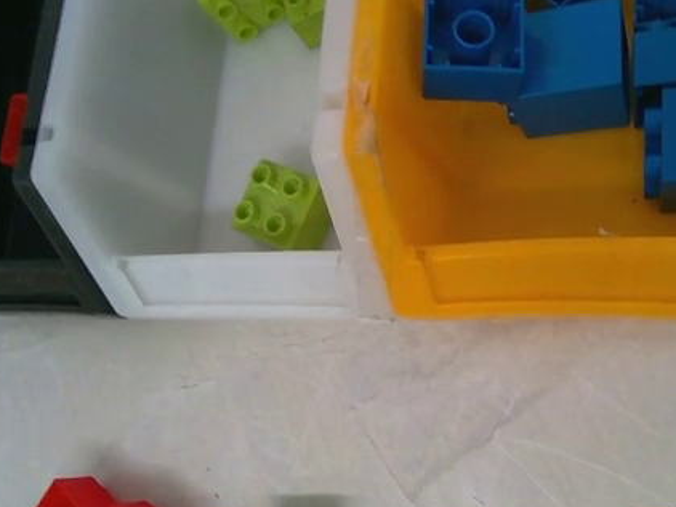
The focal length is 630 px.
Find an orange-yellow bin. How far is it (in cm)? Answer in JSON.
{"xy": [492, 219], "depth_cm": 23.9}
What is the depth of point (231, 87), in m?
0.29
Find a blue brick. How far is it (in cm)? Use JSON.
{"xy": [474, 51], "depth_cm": 19.6}
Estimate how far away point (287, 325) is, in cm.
26.4
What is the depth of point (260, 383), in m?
0.26
